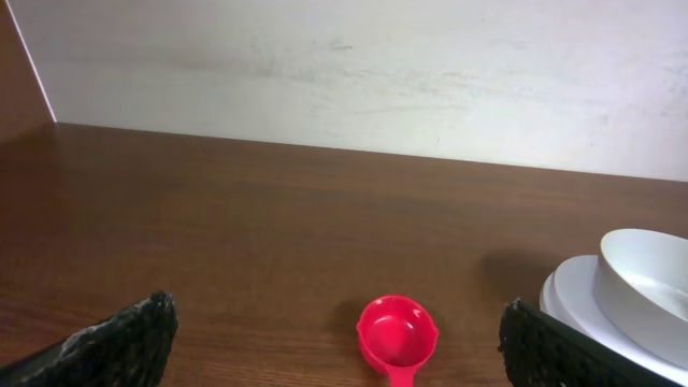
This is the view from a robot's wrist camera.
1. Would you say the end effector should go up or down, in its camera view, to point directly at the scoop at x=398, y=329?
In the picture, down.
2. fingertips—the bowl at x=641, y=275 distance?
Distance is 13.5 inches.
3. Determine if the end effector, advanced 2.3 inches along its pointing direction, would still be short of the scoop at x=398, y=329. True or false?
true
4. Is the scoop at x=398, y=329 to the gripper's left or to its right?
From what I can see, right.
